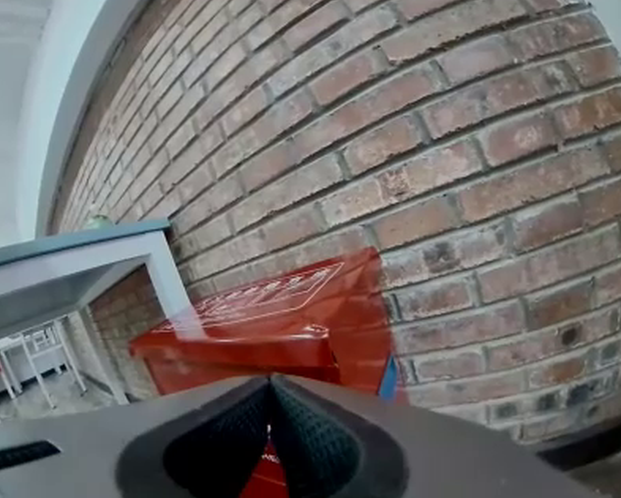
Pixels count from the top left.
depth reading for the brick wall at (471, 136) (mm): 282
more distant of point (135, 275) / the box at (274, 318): point (135, 275)
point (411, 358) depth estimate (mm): 368
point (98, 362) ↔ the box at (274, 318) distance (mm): 1577
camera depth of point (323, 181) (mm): 374
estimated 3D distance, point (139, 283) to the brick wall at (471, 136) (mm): 910
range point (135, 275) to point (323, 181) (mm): 707
